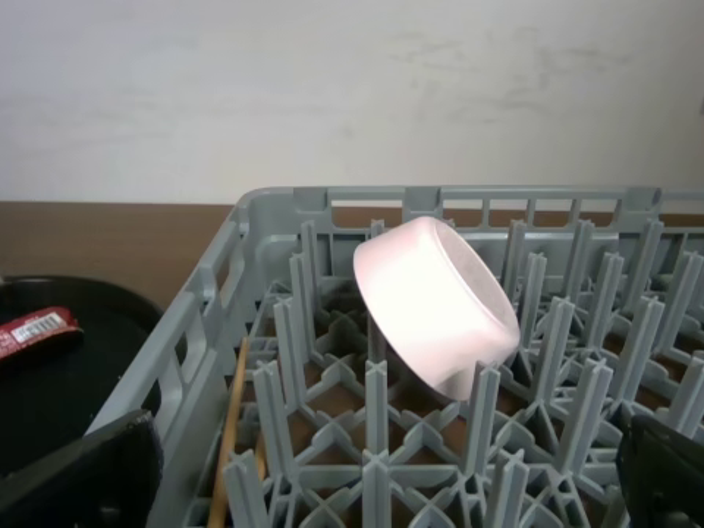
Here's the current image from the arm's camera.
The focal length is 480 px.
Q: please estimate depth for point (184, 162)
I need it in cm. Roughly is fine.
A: Approx. 63 cm
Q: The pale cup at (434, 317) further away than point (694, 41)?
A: No
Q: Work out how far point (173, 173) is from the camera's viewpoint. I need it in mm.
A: Approx. 639 mm
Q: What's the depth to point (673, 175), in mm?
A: Approx. 574 mm
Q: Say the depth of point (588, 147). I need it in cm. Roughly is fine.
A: Approx. 57 cm
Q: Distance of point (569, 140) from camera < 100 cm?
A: Yes
